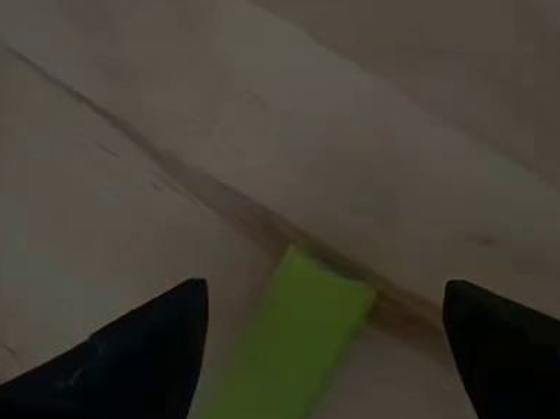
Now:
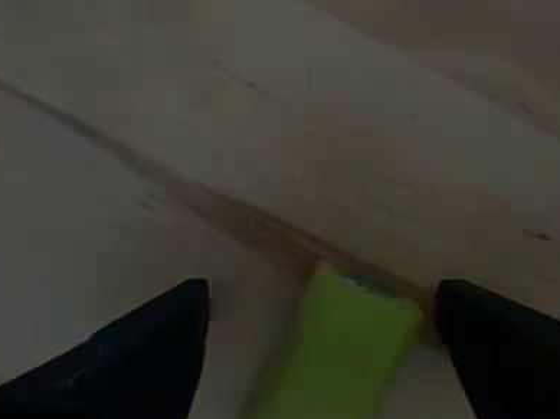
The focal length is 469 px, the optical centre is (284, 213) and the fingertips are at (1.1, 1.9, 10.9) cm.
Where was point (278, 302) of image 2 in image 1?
[256, 276]
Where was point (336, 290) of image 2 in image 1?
[300, 268]
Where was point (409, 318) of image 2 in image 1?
[363, 299]
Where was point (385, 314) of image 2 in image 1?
[344, 292]
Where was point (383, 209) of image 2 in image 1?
[354, 210]
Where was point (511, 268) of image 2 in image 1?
[459, 268]
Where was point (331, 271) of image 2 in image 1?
[300, 252]
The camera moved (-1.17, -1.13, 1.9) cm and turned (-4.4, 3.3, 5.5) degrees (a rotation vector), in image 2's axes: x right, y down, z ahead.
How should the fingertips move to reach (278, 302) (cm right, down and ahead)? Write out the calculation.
Match in image 1: (256, 276)
Lens distortion: small
Corrected for the turn = (256, 276) rotated by (4.4, -3.3, -5.5) degrees = (234, 244)
Disparity in y = 244 - 302 = -58 px
Pixels from centre = 244 - 213 = 31 px
Depth = (focal length * move down - pixels from centre * move ahead) / disparity = (469 * (-1.13) - 31 * 1.9) / (-58) = (-529.97 - 58.9) / (-58) = -588.87 / (-58) = 10.2 cm
Right of the camera = (x - centre x) * depth / focal length = (278 - 284) * 10.2 / 469 = -0.1 cm
Down from the camera = (y - centre y) * depth / focal length = (302 - 213) * 10.2 / 469 = 1.9 cm
Offset = (right, down, depth) - fingertips = (-0.1, 1.9, 10.2) - (1.1, 1.9, 10.9) = (-1.2, 0.0, -0.7) cm
Is that point where the fingertips would close? yes
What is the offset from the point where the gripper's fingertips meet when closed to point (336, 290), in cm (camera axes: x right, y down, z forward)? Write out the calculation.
Match in image 1: (300, 268)
Lens distortion: small
Corrected for the turn = (300, 268) rotated by (4.4, -3.3, -5.5) degrees = (276, 231)
Disparity in x = 276 - 336 = -60 px
Pixels from centre = 276 - 284 = -8 px
Depth = (focal length * move right - pixels from centre * move ahead) / disparity = (469 * (-1.17) - (-8) * 1.9) / (-60) = (-548.73 - (-15.2)) / (-60) = -533.53 / (-60) = 8.9 cm
Right of the camera = (x - centre x) * depth / focal length = (336 - 284) * 8.9 / 469 = 1.0 cm
Down from the camera = (y - centre y) * depth / focal length = (290 - 213) * 8.9 / 469 = 1.5 cm
Offset = (right, down, depth) - fingertips = (1.0, 1.5, 8.9) - (1.1, 1.9, 10.9) = (-0.1, -0.4, -2.0) cm
Is that point where the fingertips would close? maybe
